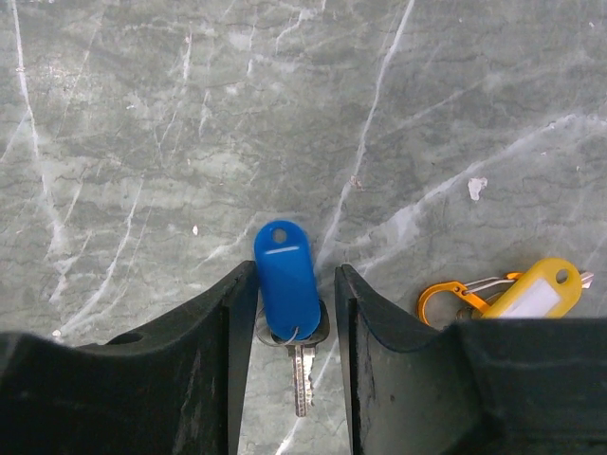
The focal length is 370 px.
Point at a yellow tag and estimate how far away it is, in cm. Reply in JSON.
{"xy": [546, 291], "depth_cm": 14.4}
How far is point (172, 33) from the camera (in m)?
0.143
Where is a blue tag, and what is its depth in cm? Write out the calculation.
Location: (287, 283)
Endpoints: (276, 221), (298, 339)
Span in the image = sqrt((298 - 276)^2 + (339 - 221)^2) = 120 px
Actual span: about 4.6 cm
Distance = focal length * actual span / span in the image = 370 * 4.6 / 120 = 14.2 cm
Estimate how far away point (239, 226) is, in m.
0.151
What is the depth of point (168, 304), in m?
0.155
